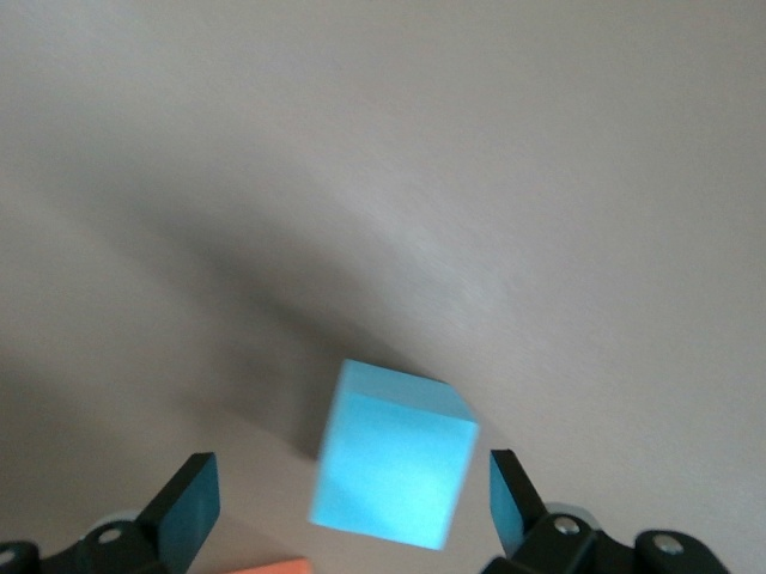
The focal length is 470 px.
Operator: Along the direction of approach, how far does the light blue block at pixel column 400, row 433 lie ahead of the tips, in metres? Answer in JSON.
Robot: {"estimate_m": 0.022}
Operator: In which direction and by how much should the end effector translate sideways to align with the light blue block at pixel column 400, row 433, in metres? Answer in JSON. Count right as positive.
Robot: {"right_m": 0.017}
